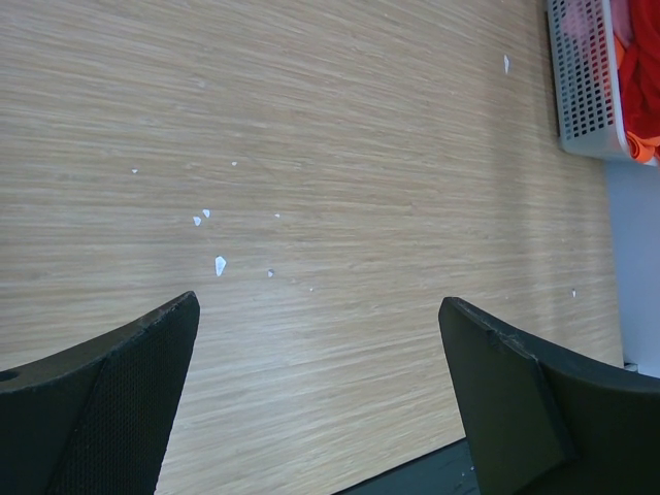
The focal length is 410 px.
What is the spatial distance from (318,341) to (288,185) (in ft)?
0.496

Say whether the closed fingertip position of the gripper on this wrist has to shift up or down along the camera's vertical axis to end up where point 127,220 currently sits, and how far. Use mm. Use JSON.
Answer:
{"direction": "up", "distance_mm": 41}

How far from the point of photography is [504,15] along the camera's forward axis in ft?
2.023

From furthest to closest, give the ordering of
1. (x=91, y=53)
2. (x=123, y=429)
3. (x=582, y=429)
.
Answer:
(x=91, y=53)
(x=123, y=429)
(x=582, y=429)

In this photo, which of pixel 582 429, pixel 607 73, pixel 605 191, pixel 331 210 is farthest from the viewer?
pixel 605 191

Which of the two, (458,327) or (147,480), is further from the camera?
(458,327)

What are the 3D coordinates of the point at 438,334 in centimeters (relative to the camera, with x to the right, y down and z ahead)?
(12.7, 10.0, 47.8)

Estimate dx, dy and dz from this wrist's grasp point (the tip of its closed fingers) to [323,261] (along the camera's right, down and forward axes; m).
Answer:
(-0.004, -0.007, 0.247)

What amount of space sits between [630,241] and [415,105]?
0.564 m

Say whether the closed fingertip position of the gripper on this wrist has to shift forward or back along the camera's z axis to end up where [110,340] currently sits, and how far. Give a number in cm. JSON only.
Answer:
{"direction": "back", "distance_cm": 5.3}

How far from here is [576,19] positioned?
24.53 inches

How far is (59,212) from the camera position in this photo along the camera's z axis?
0.279 m

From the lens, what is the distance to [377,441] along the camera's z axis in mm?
417

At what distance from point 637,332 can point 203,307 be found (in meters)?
0.826

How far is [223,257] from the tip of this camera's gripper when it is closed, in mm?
211

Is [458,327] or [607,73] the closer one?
[458,327]

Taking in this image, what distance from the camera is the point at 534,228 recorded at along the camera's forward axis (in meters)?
0.612

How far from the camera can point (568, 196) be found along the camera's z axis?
67.8 centimetres

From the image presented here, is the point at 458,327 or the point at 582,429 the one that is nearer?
the point at 582,429

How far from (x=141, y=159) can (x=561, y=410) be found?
32.0 centimetres

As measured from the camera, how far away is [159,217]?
0.315 m

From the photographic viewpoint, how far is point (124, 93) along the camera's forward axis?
308 millimetres

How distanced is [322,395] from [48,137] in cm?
30.6

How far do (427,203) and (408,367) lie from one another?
0.192m

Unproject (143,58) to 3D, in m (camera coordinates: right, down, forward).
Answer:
(-0.149, -0.152, 0.318)

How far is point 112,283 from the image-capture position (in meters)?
0.294

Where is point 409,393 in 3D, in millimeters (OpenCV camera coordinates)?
(87, 159, 446)
